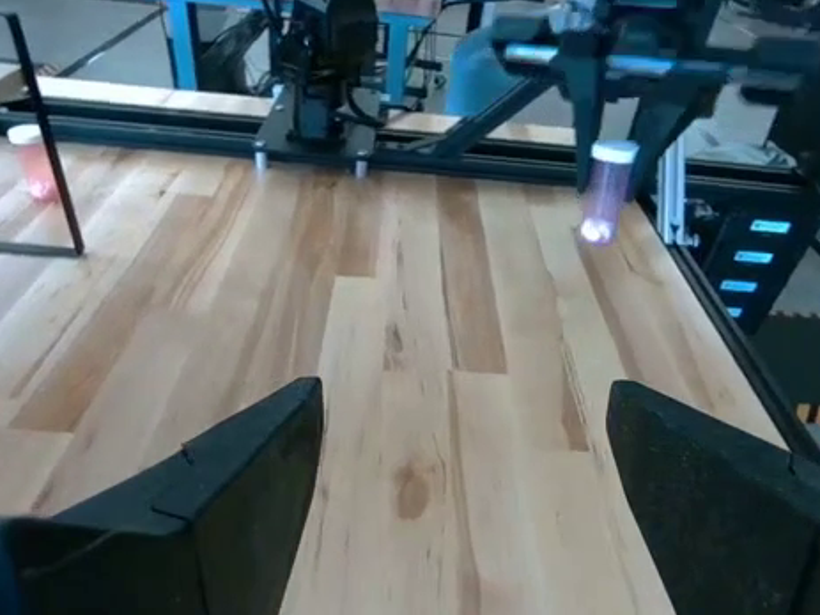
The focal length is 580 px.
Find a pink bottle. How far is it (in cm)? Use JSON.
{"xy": [25, 137], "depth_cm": 48.8}
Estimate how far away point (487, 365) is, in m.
0.409
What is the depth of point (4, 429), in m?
0.328
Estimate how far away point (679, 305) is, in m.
0.493
